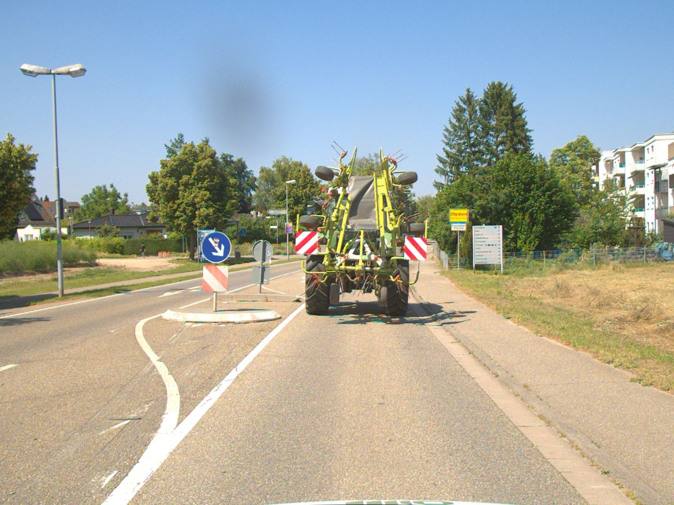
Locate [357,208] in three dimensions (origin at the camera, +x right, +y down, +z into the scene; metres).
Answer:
(0.37, -0.79, 12.63)

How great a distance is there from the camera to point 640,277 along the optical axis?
28492 mm

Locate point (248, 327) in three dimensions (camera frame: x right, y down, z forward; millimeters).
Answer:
(-1692, 1360, 13079)

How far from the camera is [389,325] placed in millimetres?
13610

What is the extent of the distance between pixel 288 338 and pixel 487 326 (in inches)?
153

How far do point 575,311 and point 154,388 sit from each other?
10.2 m

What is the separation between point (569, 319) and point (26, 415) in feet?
34.2

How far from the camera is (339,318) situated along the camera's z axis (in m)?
14.7

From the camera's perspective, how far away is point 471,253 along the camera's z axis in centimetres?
3581

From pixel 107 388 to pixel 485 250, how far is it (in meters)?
27.1

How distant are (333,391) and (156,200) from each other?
52098mm

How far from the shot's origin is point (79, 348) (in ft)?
33.9

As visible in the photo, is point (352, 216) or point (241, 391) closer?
point (241, 391)

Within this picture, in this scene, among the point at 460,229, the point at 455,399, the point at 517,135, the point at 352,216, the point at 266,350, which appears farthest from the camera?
the point at 517,135

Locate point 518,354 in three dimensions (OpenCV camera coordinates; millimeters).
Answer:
(2563, 1372, 9524)

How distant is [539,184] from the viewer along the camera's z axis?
38357 millimetres

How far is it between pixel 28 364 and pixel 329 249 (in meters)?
5.87

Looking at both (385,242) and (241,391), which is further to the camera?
(385,242)

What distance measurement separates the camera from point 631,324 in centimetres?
1283

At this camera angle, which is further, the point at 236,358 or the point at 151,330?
the point at 151,330

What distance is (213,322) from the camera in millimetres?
13370

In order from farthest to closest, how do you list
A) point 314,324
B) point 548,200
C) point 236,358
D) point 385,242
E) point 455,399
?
1. point 548,200
2. point 385,242
3. point 314,324
4. point 236,358
5. point 455,399

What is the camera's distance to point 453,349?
34.0 ft
